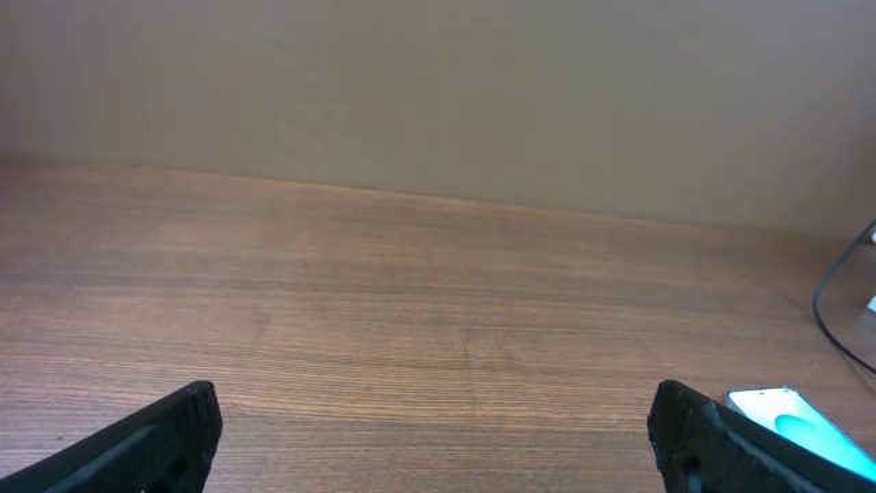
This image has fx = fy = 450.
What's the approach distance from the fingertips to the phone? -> 18.4 cm.
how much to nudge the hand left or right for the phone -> Right: 26.6 cm.
